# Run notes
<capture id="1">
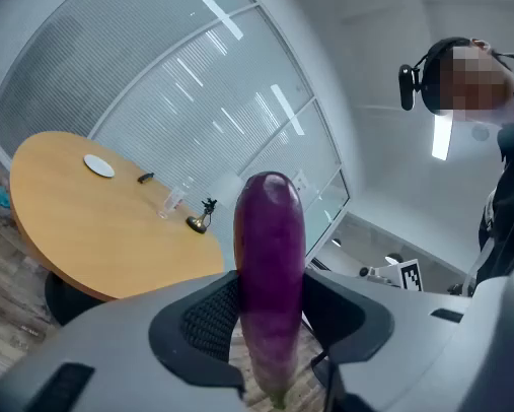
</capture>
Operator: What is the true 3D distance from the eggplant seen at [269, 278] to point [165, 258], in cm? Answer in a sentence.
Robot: Taking depth into account, the eggplant seen at [269, 278] and point [165, 258] are 48.9 cm apart.
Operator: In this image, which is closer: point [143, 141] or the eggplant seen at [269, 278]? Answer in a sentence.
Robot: Point [143, 141] and the eggplant seen at [269, 278] differ in depth, and the closer of them is the eggplant seen at [269, 278].
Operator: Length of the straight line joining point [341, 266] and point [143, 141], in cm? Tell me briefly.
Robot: The 3D distance between point [341, 266] and point [143, 141] comes to 514.2 cm.
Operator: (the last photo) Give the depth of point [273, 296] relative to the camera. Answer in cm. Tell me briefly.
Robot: The camera sees point [273, 296] at a depth of 10.1 cm.
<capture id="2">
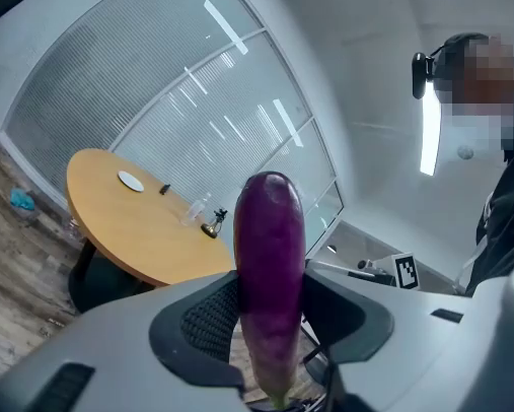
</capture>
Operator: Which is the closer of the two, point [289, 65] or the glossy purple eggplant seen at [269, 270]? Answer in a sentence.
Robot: The nearer to the camera, of point [289, 65] and the glossy purple eggplant seen at [269, 270], is the glossy purple eggplant seen at [269, 270].
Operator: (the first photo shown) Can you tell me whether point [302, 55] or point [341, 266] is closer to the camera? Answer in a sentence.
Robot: Between point [302, 55] and point [341, 266], the one more in the foreground is point [302, 55].
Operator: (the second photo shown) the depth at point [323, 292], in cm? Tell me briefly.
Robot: From the lens, point [323, 292] is about 8.5 cm away.
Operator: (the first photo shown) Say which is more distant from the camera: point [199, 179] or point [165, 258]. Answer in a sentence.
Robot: Comparing point [165, 258] and point [199, 179], the more distant object is point [199, 179].
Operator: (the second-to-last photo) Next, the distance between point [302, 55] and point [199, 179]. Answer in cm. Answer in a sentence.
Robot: The vector from point [302, 55] to point [199, 179] has a length of 167.6 cm.
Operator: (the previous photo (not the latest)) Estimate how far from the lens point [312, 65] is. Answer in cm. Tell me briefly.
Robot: Point [312, 65] has a depth from the camera of 125.6 cm.
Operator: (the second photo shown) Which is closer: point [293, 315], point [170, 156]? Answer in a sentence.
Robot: For point [293, 315] versus point [170, 156], closer to the camera is point [293, 315].
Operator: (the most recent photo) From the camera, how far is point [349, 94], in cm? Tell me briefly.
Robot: Point [349, 94] sits 165.4 cm from the camera.
